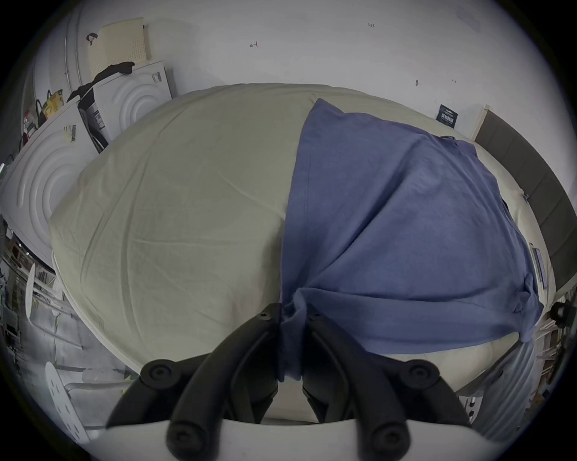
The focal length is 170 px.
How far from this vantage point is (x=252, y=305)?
12.3 centimetres

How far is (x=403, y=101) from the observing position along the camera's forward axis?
2.286ft

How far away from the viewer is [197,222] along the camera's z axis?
0.166 m

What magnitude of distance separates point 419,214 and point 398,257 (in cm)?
6.8

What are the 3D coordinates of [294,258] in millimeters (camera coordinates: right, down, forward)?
(5, 22, 140)

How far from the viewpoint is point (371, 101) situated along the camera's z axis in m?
0.517

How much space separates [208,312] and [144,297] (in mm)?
74

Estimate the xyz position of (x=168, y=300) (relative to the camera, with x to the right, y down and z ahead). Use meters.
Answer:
(-0.107, 0.061, 0.119)

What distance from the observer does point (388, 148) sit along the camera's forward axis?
0.225 meters

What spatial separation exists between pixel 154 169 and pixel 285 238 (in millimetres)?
275

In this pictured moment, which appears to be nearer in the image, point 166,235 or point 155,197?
point 166,235

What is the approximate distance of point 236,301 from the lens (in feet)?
0.407

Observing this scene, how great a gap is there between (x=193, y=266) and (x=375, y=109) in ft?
2.175

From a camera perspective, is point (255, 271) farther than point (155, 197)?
No

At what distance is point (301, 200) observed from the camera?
175 millimetres

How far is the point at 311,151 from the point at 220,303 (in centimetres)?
22.2

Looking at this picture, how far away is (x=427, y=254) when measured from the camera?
0.137 metres

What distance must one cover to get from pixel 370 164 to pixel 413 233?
0.109 metres

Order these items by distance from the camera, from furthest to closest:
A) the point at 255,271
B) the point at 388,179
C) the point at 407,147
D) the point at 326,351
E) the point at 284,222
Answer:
the point at 407,147 > the point at 388,179 > the point at 284,222 > the point at 255,271 > the point at 326,351

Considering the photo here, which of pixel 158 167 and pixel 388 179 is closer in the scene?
pixel 388 179

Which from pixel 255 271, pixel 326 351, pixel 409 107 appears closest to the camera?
pixel 326 351

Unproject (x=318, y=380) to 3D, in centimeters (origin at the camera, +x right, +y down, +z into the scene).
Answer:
(1.5, 7.6, 6.4)

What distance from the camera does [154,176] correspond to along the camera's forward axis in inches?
8.63
